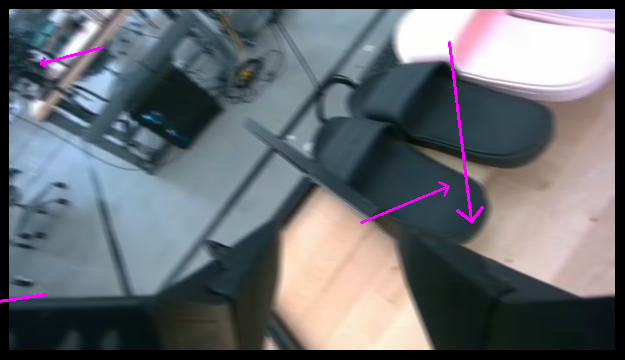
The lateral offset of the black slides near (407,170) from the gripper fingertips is 9.1 cm to the right.
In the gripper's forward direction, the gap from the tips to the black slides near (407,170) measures 22.6 cm.
